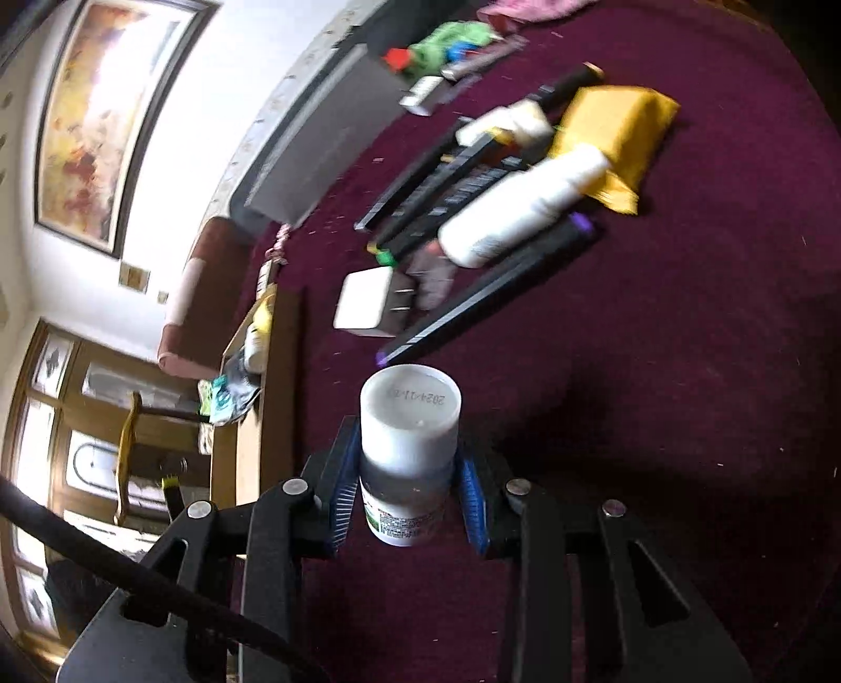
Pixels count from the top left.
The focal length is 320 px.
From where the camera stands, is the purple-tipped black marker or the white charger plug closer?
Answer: The purple-tipped black marker.
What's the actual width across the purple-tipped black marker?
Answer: 2.0 centimetres.
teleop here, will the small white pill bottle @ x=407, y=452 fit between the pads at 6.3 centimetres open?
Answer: Yes.
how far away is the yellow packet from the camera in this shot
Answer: 9.8 centimetres.
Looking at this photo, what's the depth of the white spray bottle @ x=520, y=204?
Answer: 13.7 centimetres.
